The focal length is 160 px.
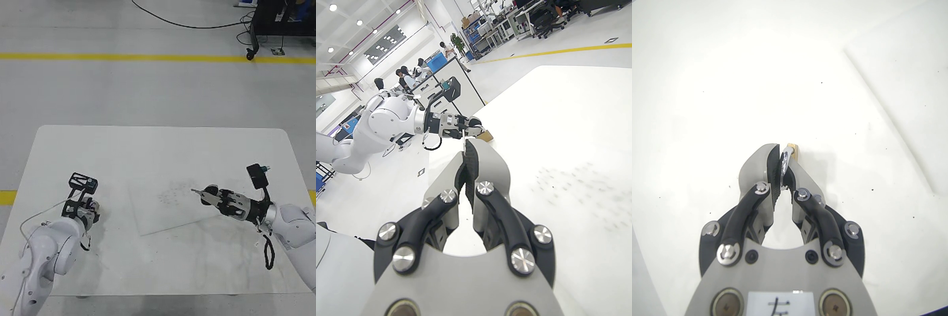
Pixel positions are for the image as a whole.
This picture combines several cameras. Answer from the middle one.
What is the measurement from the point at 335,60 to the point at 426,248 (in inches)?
313.72

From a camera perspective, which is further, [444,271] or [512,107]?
[512,107]

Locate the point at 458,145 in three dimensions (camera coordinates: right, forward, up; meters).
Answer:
(-0.051, 0.598, 0.046)

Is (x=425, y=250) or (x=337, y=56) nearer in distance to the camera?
(x=425, y=250)

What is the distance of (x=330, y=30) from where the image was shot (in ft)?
12.202

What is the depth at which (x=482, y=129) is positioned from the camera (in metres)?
0.469

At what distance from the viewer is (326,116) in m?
5.130

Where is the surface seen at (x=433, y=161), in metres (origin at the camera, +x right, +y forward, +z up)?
(-0.156, 0.630, -0.016)

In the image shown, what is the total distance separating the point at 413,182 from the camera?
8.028 feet

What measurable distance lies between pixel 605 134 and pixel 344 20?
6659 mm

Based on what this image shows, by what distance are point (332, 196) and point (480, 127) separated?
5.635m

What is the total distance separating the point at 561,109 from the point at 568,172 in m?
0.198

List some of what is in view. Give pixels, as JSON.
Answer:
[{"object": "key", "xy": [464, 141]}]

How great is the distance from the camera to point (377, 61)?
17.975 feet

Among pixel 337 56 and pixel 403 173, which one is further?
pixel 337 56

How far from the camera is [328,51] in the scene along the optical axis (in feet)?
14.385

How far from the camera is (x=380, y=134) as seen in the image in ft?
1.308

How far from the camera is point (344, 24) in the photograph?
396.9 cm
